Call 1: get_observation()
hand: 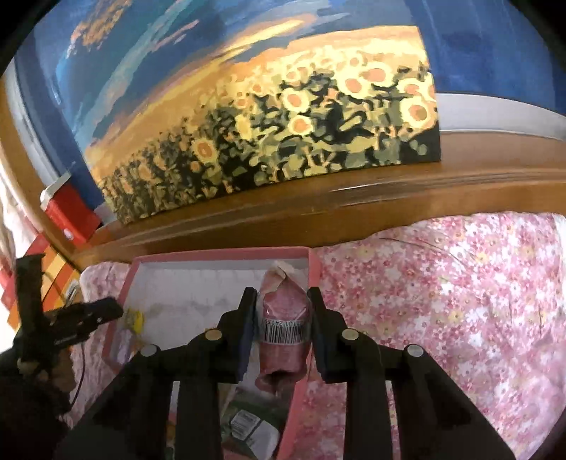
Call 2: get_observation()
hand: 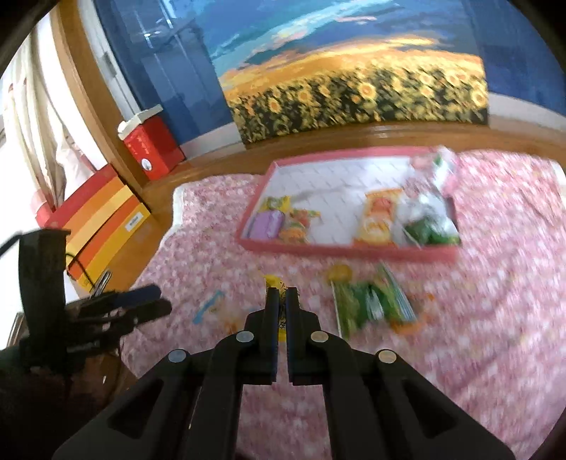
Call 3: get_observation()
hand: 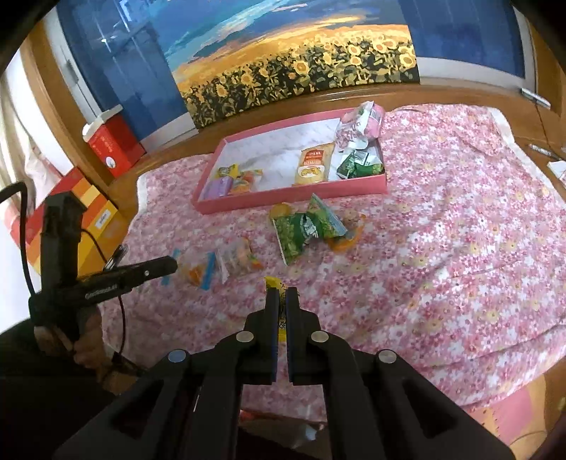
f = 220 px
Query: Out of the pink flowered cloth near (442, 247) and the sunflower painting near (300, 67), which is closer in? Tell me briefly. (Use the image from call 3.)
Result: The pink flowered cloth is nearer the lens.
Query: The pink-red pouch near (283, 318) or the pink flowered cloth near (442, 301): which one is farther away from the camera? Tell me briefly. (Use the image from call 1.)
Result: The more distant is the pink flowered cloth.
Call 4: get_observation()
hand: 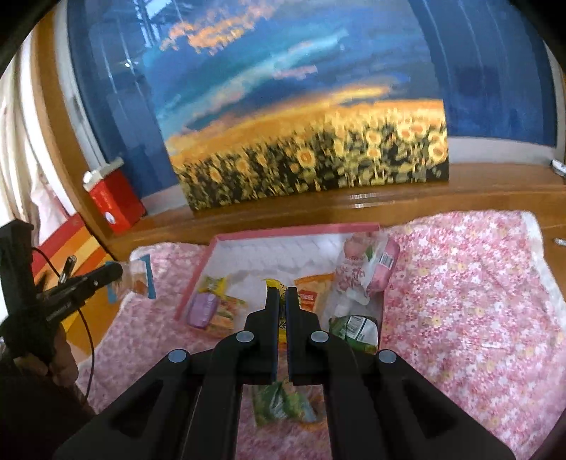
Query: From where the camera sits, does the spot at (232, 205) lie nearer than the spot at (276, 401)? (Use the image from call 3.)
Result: no
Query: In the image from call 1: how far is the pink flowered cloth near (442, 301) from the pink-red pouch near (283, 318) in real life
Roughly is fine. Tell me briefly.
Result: Somewhere around 5 inches.
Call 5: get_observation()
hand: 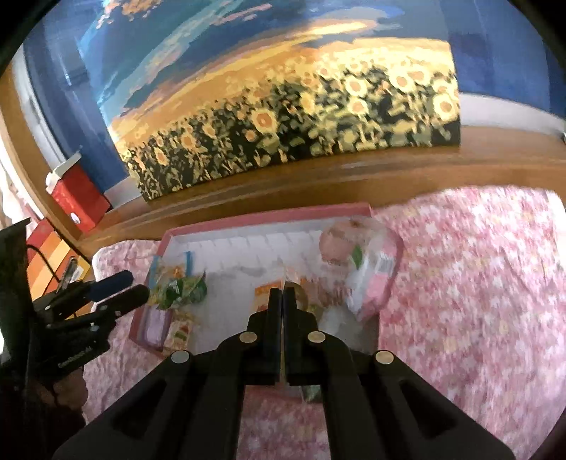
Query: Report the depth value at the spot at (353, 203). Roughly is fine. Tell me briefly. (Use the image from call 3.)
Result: I'd estimate 9 inches.
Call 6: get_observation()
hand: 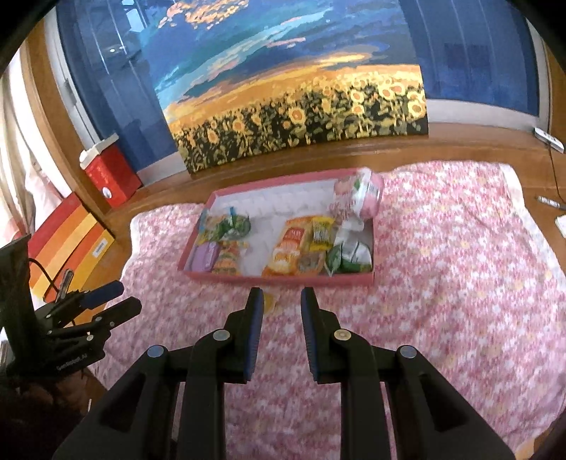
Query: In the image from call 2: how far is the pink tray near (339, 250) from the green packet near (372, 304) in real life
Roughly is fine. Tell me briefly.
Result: Around 3 inches, point to point.
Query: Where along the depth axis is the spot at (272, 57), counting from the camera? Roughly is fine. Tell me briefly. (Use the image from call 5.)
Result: That's 6 inches.
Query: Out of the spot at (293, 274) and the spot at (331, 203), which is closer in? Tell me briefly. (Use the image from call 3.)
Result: The spot at (293, 274) is nearer the lens.
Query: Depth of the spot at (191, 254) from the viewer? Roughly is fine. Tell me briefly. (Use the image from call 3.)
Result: It's about 11 inches away.
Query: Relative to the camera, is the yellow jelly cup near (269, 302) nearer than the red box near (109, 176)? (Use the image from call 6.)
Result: yes
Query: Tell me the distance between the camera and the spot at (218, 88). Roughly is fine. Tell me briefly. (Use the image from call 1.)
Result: Estimated at 6 inches.
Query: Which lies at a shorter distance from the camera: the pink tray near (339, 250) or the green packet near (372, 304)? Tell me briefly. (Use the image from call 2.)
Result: The green packet is nearer.
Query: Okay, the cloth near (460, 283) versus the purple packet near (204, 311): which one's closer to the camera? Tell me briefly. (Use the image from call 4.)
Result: The cloth is closest.
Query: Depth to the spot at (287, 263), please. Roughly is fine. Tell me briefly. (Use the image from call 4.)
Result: It's 13 inches away.
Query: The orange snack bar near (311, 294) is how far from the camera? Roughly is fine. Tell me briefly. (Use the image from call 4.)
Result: 10 inches from the camera.
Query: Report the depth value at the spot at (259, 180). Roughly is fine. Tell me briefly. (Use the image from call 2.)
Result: Depth: 16 inches.
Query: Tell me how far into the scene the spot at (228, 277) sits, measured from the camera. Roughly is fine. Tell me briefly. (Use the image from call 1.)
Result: Somewhere near 9 inches.
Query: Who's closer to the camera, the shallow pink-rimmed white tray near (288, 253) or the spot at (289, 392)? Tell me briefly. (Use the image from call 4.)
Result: The spot at (289, 392) is nearer the lens.
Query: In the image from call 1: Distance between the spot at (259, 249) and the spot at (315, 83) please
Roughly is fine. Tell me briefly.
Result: 6 inches
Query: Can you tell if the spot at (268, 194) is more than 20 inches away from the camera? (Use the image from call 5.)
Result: no
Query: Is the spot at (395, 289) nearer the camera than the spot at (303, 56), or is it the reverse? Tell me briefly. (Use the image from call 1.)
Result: That would be the spot at (303, 56).
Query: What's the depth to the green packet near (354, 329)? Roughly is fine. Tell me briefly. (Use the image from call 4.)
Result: I'd say 7 inches.
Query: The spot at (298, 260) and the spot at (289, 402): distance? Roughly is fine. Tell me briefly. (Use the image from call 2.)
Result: Just about 6 inches.
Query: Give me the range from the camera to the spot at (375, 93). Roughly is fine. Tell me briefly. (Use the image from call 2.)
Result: I'd say 11 inches.
